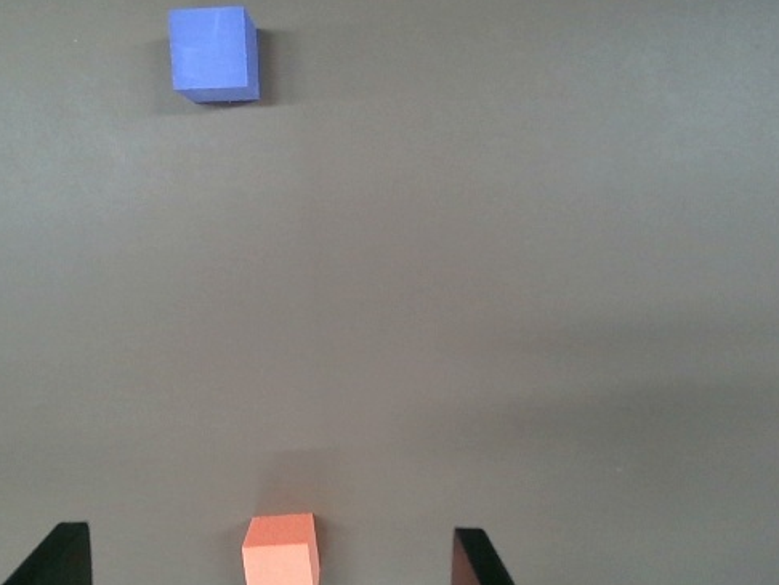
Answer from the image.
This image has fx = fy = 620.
Lining my fingers up with the blue block located at 212,39 takes a sideways move of 0.068 m left.
The forward offset of the orange block located at 279,544 from the gripper's fingertips along the gripper's pointing direction is 0.373 m.
The forward offset of the blue block located at 212,39 from the gripper's fingertips along the gripper's pointing direction is 0.343 m.
The up/down offset of the orange block located at 279,544 from the tool axis, in the gripper frame, is 0.192 m down.
